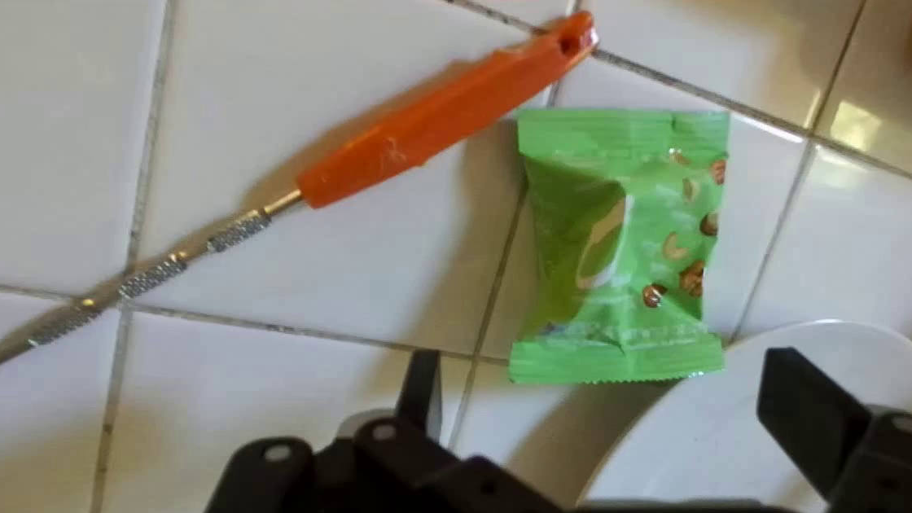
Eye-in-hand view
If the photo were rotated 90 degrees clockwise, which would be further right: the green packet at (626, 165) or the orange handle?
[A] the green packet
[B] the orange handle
[B]

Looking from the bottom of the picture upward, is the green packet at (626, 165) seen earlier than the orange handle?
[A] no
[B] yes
[B]

